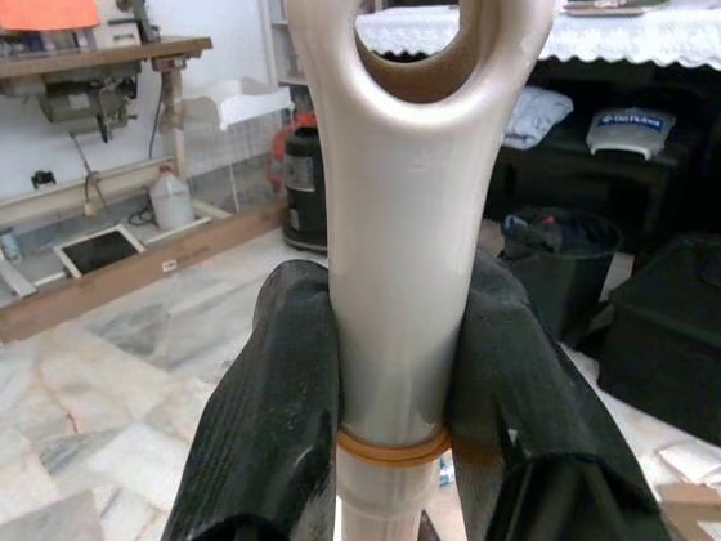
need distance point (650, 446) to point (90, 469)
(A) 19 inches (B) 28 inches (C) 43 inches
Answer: C
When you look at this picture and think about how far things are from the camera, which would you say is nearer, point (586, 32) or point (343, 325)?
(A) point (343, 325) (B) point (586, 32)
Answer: A
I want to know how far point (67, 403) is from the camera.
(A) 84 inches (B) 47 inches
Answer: B
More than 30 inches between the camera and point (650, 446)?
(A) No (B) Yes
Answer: B
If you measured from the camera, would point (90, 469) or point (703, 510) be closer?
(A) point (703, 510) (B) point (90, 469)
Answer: A
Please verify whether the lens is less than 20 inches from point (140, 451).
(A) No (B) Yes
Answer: A
